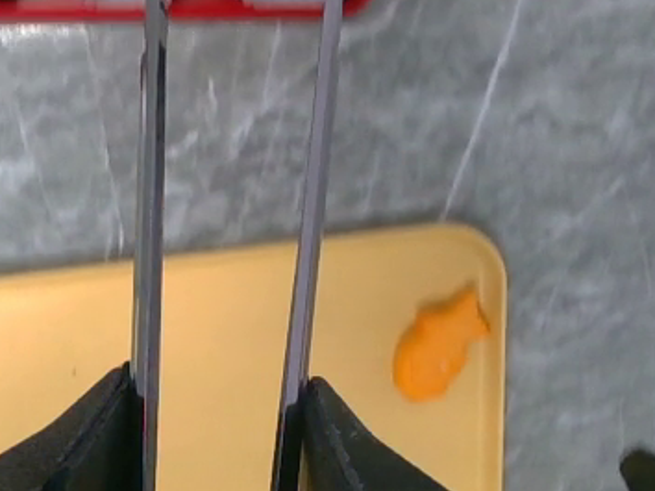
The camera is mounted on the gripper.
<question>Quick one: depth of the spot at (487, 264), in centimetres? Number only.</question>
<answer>37.9</answer>
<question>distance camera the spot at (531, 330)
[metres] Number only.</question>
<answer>0.401</answer>
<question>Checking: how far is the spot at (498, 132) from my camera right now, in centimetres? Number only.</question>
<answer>36.9</answer>
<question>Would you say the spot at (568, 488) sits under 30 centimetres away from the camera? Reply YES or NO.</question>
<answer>NO</answer>
